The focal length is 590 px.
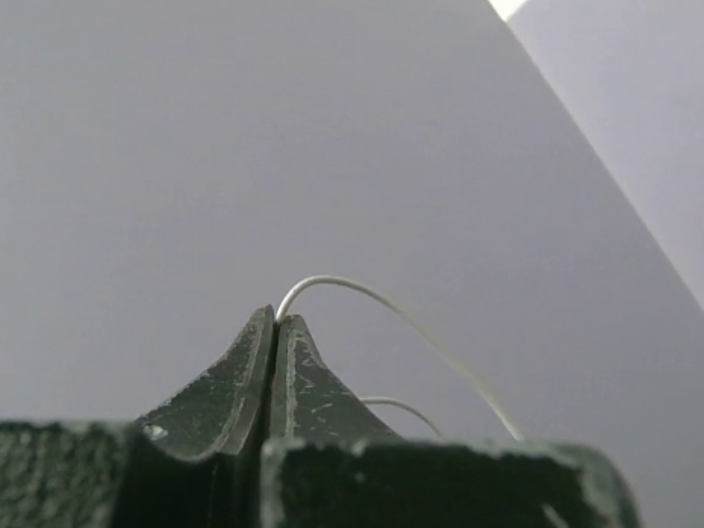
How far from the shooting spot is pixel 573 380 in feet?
2.842

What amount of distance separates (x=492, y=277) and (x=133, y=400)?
508 millimetres

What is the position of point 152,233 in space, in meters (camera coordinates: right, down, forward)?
(-0.247, -0.037, 0.715)

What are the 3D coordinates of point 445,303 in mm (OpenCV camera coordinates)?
(127, 54, 827)

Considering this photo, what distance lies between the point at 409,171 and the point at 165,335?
40.3cm

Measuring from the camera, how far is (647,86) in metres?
0.844

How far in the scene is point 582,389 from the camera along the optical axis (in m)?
0.868

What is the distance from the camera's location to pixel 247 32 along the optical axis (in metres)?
0.810

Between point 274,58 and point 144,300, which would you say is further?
point 274,58

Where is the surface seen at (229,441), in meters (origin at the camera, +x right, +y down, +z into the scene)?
(-0.015, 0.022, 0.072)

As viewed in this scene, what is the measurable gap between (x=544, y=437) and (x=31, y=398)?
0.658m

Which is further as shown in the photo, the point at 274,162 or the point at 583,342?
the point at 583,342

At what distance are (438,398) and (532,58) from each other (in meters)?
0.560

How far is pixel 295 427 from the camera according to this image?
0.259 ft

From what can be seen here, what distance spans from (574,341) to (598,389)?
0.076 metres

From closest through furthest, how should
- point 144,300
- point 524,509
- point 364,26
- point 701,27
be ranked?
point 524,509
point 144,300
point 701,27
point 364,26

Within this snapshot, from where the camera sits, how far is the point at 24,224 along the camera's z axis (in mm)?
668

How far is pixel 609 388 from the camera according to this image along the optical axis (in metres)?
0.883

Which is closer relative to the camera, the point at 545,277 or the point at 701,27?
the point at 701,27

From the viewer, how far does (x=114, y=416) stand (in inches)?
26.05

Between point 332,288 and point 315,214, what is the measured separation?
101 mm

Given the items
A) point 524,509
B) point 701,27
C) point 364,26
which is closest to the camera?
point 524,509

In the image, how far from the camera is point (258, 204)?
767 mm
